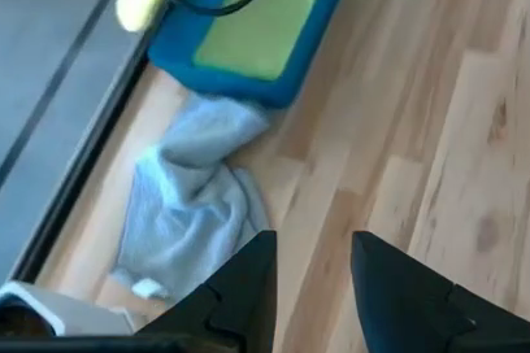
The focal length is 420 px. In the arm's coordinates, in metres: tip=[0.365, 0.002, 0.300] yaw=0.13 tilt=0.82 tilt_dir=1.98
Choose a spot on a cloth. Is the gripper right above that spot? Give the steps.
Cloth: at (196, 216)
Going straight down, the gripper lands at: (389, 336)
Error right in the picture ≈ -0.189 m
Error up in the picture ≈ 0.125 m
Picture right, in the arm's axes = (cos(yaw), sin(yaw)) = (cos(0.13), sin(0.13)) = (0.992, 0.130)
Picture up, in the arm's axes = (-sin(yaw), cos(yaw)) = (-0.130, 0.992)
Move = error right · picture right + error up · picture up = -0.189 · (0.992, 0.130) + 0.125 · (-0.130, 0.992) = (-0.204, 0.099) m
New position = tip + move = (0.365, 0.002) + (-0.204, 0.099) = (0.161, 0.101) m
Distance to move = √((-0.204)² + 0.099²) = 0.227 m
Lined up (within 0.02 m)? 0.227 ≥ 0.02, so no
